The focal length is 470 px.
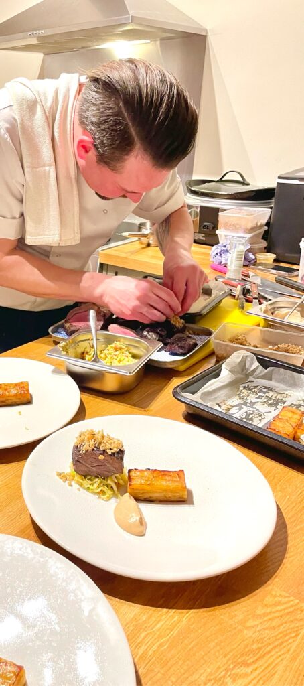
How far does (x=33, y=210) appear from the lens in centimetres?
125

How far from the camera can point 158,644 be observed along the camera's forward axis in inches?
21.8

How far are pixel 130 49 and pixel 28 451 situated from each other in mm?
3083

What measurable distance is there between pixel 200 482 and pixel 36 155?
0.91 m

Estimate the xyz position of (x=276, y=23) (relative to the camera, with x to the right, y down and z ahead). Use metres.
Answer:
(0.65, -1.67, 2.47)

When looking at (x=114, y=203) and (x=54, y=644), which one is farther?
(x=114, y=203)

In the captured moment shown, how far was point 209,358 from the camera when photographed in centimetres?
129

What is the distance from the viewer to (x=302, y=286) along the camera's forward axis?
1.84 m

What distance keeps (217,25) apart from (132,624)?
9.99 ft

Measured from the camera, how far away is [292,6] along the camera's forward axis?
239cm

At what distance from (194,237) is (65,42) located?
1.62 meters

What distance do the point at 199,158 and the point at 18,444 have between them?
2.59m

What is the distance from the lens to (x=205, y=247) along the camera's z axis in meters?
2.57

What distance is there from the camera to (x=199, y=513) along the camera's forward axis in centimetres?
73

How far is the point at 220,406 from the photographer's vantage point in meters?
1.03

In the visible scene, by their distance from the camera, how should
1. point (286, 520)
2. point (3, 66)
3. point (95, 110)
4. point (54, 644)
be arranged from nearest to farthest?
1. point (54, 644)
2. point (286, 520)
3. point (95, 110)
4. point (3, 66)

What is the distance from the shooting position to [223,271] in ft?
6.88

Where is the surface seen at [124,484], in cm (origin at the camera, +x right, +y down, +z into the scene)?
(-5, 24, 78)

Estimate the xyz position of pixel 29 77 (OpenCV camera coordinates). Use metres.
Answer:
(-1.05, -2.26, 4.03)

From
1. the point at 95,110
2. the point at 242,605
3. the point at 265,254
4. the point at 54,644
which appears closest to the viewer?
the point at 54,644

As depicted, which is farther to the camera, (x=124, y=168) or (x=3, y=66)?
(x=3, y=66)

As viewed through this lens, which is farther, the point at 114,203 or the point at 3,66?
the point at 3,66

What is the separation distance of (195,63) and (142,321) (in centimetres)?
225
